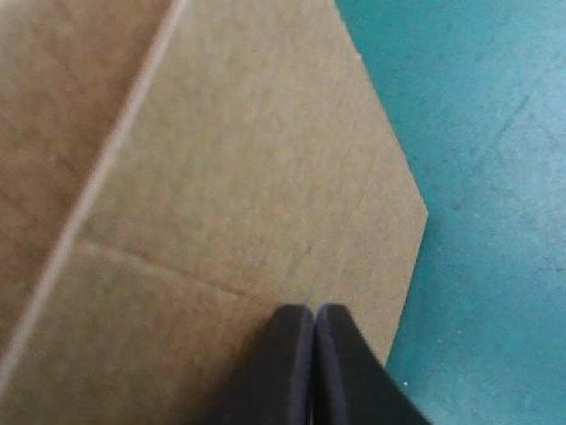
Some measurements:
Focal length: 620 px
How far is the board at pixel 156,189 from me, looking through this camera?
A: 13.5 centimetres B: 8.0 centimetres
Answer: B: 8.0 centimetres
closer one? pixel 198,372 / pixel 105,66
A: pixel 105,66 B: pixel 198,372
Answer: A: pixel 105,66
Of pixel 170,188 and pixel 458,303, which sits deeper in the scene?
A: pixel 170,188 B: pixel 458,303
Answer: B: pixel 458,303
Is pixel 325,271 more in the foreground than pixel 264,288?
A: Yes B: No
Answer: B: No
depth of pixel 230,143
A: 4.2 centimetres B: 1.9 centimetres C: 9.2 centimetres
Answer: C: 9.2 centimetres
